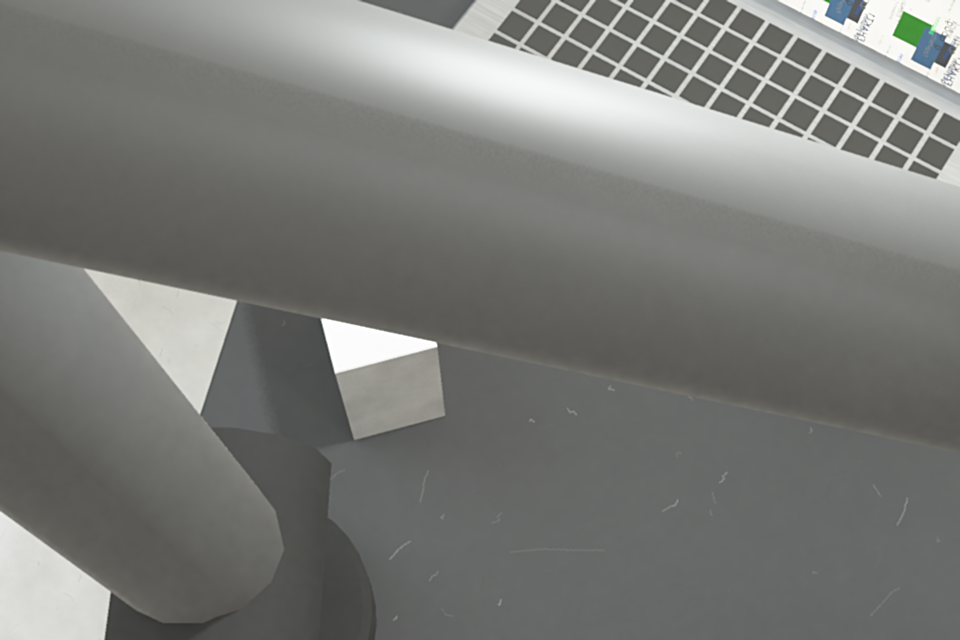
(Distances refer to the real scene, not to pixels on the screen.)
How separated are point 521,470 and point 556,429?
3.0cm

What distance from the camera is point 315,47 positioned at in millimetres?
291

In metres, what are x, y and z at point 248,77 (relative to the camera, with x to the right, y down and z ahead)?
(-0.044, -0.046, 0.282)

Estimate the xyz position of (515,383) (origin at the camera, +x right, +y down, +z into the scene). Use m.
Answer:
(0.019, 0.034, 0.799)

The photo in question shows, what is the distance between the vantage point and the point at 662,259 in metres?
0.32

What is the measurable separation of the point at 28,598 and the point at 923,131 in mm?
1091

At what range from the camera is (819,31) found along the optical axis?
0.87 m

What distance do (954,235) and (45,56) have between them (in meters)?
0.22

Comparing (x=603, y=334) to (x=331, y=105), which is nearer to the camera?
(x=331, y=105)

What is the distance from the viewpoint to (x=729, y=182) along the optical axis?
0.33 m

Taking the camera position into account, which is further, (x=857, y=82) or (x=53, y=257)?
(x=857, y=82)

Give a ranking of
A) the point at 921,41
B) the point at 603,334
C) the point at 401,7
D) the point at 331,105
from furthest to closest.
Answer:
1. the point at 401,7
2. the point at 921,41
3. the point at 603,334
4. the point at 331,105

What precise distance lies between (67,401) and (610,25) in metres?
0.55

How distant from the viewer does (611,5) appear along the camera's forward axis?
34.78 inches

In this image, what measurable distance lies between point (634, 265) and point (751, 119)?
0.55 m

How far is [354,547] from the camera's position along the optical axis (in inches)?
28.76

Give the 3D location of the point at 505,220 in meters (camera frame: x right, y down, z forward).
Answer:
(0.005, -0.021, 0.305)

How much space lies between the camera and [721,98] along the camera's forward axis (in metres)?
0.85

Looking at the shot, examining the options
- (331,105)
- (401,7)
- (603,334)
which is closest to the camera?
(331,105)

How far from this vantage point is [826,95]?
855mm

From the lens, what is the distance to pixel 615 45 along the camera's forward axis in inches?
34.31

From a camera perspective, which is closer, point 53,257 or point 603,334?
point 53,257

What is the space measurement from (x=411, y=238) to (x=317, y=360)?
51.2 centimetres
